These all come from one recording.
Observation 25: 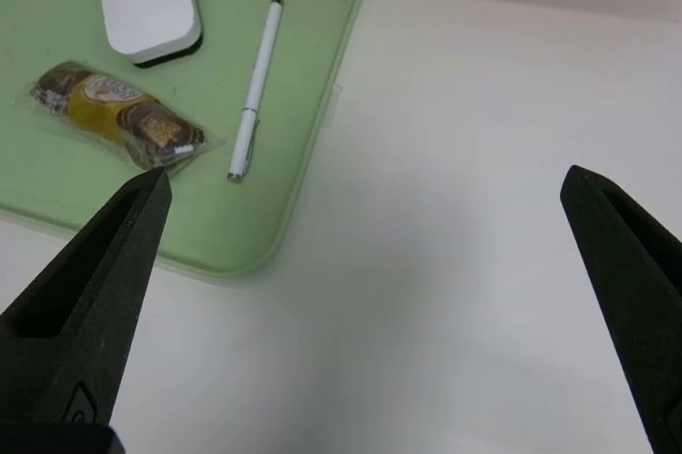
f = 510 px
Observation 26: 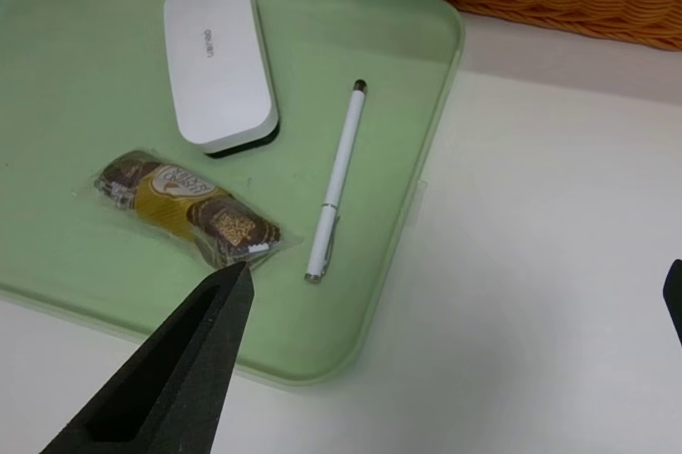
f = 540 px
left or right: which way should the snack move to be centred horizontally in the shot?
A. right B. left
A.
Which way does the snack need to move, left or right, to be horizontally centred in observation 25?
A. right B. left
A.
